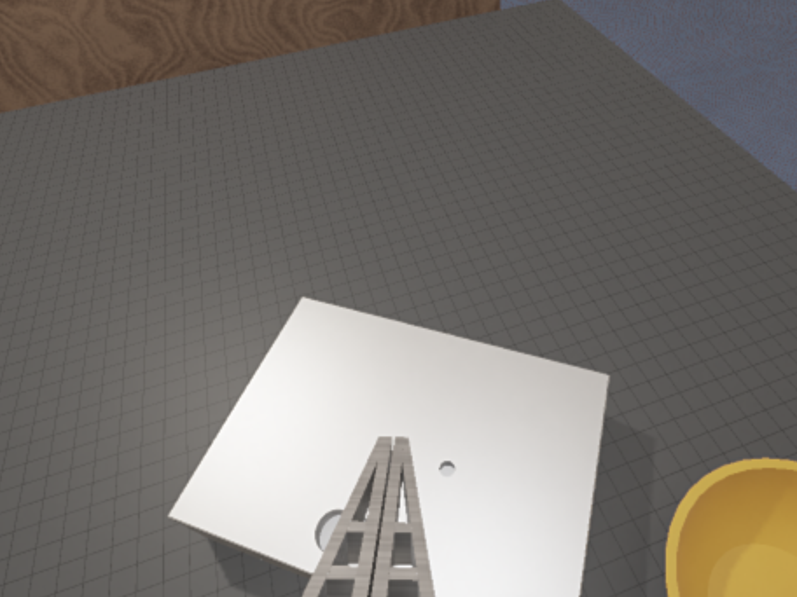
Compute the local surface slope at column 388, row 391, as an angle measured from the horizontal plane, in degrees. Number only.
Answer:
0
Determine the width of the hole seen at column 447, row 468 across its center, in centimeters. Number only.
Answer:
0.5
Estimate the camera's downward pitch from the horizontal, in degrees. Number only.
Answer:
53
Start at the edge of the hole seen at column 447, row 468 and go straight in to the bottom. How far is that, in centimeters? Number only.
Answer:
0.5
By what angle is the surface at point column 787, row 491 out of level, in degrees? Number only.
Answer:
64
